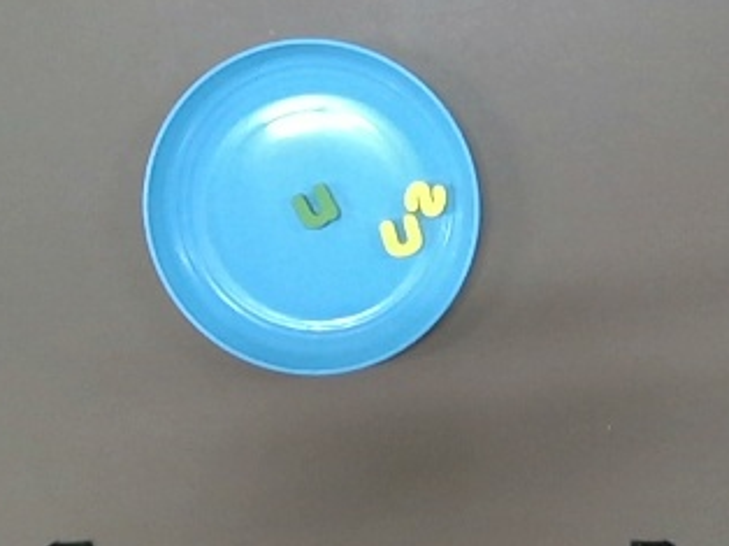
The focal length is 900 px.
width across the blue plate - 200mm.
